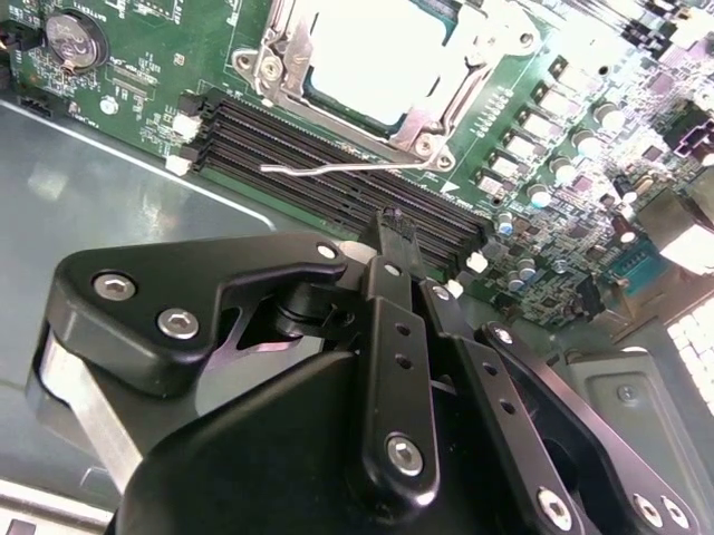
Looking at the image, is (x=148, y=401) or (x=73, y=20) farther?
(x=73, y=20)

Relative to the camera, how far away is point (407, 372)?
0.080m

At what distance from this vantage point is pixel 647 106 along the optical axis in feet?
0.557

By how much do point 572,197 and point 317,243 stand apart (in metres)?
0.139

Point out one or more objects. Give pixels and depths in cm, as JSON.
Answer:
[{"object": "silvery cpu cover", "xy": [436, 103], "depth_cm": 17.3}]

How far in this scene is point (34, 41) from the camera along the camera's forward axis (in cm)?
18.1

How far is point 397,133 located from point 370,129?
14mm

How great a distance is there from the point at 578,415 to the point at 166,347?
0.285ft

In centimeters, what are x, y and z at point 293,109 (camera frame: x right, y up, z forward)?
(-2.6, 6.6, 18.6)

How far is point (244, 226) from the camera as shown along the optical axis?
8.38 inches

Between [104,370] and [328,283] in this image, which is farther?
[328,283]

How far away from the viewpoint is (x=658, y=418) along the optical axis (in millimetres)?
168

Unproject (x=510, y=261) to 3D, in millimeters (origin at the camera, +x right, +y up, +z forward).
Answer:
(80, 2, 227)

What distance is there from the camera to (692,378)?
0.571 feet

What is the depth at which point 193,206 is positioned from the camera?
0.207 metres

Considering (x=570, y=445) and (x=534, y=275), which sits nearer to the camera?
(x=570, y=445)

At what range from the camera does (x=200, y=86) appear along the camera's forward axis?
0.188 metres

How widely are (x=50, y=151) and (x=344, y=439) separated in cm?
19.7
